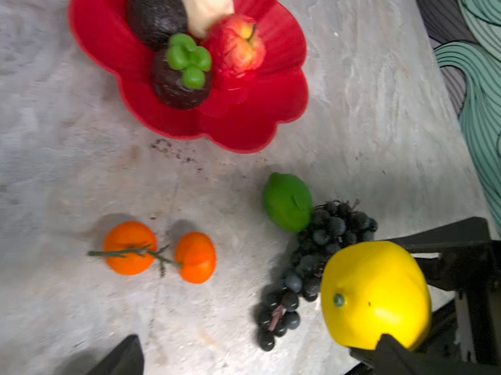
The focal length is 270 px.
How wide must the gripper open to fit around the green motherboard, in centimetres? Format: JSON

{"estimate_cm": null}

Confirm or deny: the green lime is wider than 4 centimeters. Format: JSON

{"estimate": true}

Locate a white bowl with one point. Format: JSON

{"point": null}

